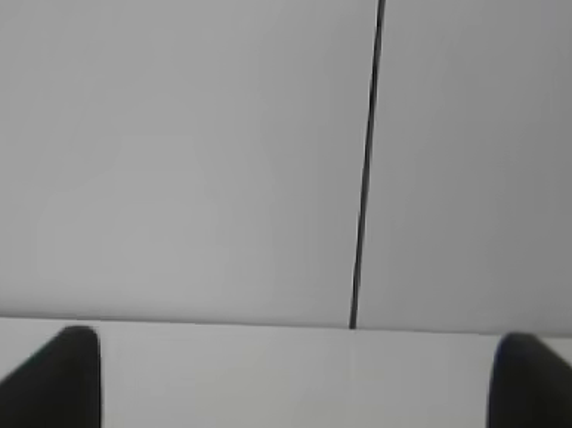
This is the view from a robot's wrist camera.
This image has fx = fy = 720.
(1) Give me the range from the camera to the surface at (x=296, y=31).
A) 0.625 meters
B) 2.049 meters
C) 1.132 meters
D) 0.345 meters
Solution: A
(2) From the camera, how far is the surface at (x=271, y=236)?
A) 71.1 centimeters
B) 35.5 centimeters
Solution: A
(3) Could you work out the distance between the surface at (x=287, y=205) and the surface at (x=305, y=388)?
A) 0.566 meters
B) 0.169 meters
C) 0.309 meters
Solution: B
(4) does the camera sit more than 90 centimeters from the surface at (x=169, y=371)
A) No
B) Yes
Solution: A
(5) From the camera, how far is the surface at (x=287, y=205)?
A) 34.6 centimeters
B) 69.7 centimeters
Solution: B
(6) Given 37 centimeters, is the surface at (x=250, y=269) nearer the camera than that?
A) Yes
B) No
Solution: B
